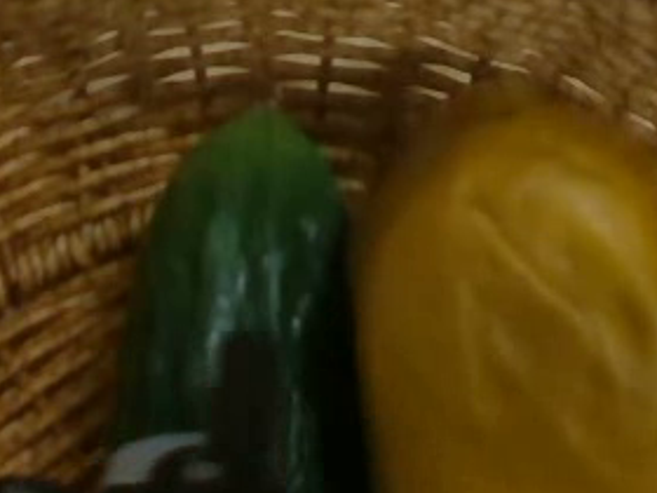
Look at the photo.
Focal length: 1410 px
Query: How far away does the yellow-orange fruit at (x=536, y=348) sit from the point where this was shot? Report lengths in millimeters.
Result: About 193 mm.
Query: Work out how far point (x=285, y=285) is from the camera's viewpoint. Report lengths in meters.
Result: 0.217 m from the camera.
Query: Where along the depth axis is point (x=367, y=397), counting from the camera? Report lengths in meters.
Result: I'd estimate 0.202 m.
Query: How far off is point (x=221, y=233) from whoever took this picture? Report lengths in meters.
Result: Close to 0.221 m.
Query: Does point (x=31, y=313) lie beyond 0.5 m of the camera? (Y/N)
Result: N.
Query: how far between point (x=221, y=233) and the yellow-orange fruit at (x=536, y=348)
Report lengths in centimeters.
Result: My estimate is 5.5 cm.
